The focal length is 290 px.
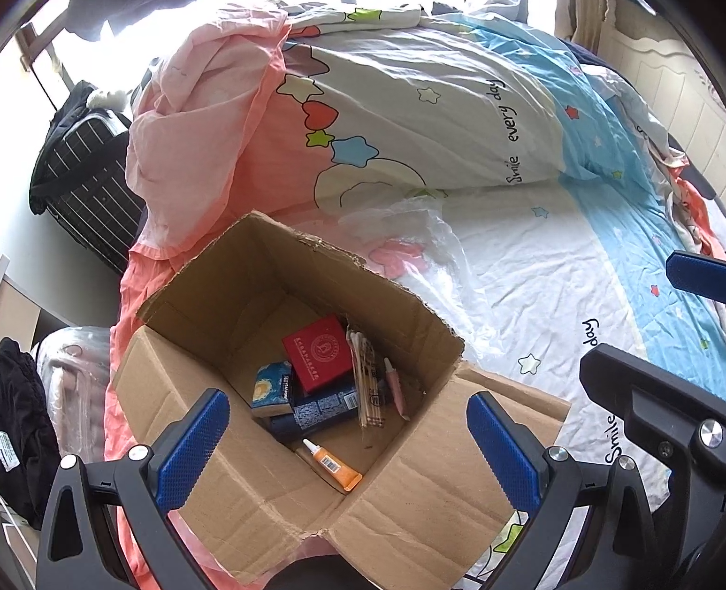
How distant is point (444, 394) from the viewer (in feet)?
0.535

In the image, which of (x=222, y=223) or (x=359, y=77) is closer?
(x=359, y=77)

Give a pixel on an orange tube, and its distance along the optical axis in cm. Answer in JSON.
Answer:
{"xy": [333, 465], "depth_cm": 26.6}

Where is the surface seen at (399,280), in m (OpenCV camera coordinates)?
(0.049, -0.019, 0.387)

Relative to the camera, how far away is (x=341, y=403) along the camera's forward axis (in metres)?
0.282

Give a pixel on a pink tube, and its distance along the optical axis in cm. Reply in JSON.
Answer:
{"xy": [394, 387], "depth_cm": 29.7}

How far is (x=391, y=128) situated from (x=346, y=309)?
0.855ft

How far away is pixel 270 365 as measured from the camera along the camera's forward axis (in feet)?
1.037

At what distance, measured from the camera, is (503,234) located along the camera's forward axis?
0.412 m

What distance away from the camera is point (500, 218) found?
16.91 inches

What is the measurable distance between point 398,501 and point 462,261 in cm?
30.4

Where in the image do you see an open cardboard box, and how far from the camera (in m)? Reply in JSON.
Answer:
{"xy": [245, 481], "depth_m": 0.148}

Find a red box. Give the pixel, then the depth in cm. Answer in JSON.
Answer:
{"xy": [317, 353], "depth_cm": 30.7}

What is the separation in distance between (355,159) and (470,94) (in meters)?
0.209

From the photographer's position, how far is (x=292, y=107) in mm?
311

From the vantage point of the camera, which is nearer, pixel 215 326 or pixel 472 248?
pixel 215 326

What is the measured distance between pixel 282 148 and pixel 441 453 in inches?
15.19

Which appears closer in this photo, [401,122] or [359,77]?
[359,77]

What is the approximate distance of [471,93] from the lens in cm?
33.5

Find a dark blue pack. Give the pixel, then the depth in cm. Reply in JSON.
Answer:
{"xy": [321, 411], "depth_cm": 27.9}

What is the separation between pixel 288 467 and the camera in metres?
0.228

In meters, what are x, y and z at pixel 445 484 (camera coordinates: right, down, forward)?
(0.045, 0.100, 0.125)

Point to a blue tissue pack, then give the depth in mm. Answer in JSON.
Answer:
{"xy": [271, 391], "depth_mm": 282}
